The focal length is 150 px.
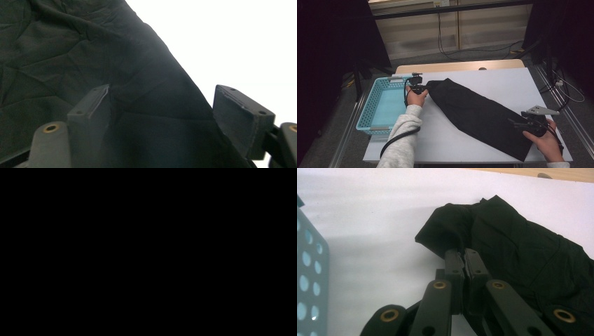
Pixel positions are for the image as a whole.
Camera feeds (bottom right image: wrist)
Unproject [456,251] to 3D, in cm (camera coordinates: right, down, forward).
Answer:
(0.9, -0.1, 12.3)

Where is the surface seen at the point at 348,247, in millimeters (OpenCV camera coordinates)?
(-89, -4, 139)

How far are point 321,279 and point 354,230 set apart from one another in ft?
0.186

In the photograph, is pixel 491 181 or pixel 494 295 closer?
pixel 494 295

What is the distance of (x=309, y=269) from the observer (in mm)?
90

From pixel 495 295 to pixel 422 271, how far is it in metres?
0.096

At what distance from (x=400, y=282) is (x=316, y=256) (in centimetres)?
6.4

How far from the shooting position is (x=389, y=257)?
14.6cm

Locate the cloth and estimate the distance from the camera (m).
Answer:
(447,234), 0.128 m

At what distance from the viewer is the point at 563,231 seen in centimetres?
24.0

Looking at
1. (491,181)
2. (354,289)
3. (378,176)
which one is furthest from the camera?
(491,181)

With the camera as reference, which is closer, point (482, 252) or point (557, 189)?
point (482, 252)

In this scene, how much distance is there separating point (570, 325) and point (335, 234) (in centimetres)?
17.5

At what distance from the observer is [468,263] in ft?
0.301

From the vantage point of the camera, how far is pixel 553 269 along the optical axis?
18.8cm

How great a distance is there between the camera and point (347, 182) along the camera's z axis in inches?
6.56

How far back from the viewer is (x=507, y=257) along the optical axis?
0.179m

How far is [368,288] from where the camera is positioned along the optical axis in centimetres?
13.0
